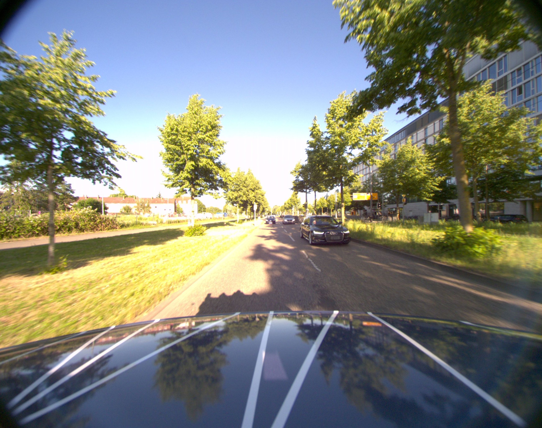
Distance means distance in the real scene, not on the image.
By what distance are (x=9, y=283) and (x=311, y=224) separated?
11.7 m

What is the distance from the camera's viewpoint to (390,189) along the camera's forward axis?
26899mm

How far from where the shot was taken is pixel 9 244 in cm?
1124

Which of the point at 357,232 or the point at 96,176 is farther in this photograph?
the point at 357,232

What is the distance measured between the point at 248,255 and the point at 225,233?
32.1 feet

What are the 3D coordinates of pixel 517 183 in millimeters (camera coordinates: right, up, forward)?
(30676, 4048, 23812)

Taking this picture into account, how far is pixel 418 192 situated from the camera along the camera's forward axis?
928 inches

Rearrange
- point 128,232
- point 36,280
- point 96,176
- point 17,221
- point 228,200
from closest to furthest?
point 36,280, point 96,176, point 17,221, point 128,232, point 228,200

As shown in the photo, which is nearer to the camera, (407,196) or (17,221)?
(17,221)

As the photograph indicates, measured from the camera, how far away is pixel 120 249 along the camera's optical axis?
9.97 meters

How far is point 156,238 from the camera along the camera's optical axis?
559 inches

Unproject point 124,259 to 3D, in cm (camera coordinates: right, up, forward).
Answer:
(-599, -176, 771)

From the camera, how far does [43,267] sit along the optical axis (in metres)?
6.47

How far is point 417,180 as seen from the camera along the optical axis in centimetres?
2341

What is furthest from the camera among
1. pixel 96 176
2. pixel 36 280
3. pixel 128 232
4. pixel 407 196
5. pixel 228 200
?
pixel 228 200

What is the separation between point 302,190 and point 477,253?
22797 mm

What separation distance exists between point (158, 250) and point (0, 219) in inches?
464

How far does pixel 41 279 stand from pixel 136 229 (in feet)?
62.2

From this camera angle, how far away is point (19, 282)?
205 inches

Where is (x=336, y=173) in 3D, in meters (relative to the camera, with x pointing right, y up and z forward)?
(5.02, 3.33, 14.91)

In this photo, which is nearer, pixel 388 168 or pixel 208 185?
pixel 208 185

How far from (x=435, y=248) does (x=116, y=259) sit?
1147 centimetres

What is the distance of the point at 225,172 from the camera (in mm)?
16375
